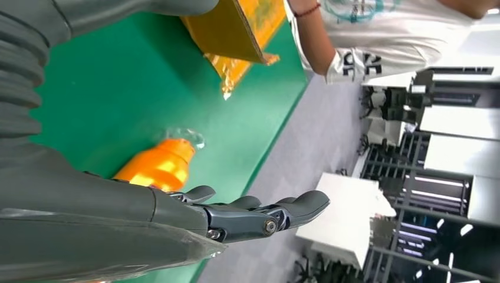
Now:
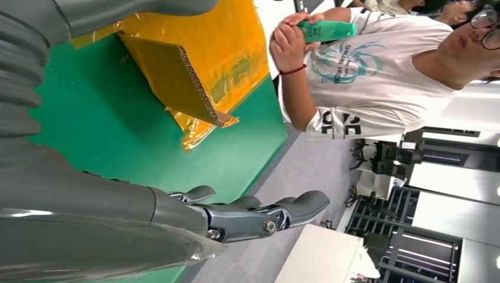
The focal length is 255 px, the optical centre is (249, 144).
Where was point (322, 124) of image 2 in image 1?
[343, 66]
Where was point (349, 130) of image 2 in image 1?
[370, 70]
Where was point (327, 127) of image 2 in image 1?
[348, 68]
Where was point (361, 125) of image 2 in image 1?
[382, 64]
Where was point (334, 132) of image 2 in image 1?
[355, 74]
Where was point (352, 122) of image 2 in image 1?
[373, 62]
